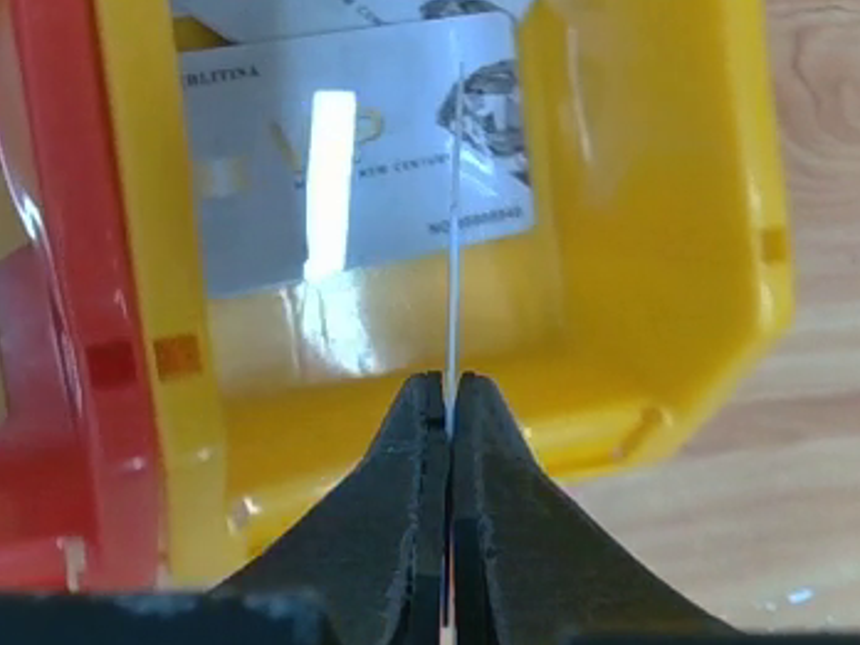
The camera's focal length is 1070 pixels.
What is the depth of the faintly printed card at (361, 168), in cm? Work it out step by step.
True span ≈ 5.4 cm
Opposite edges: (343, 32), (374, 265)
Span in the image = sqrt((374 - 343)^2 + (265 - 32)^2) = 235 px
Distance from the camera = focal length * true span / span in the image = 1070 * 5.4 / 235 = 24.6 cm
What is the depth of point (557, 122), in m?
0.258
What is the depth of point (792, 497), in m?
0.310
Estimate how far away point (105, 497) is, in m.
0.166
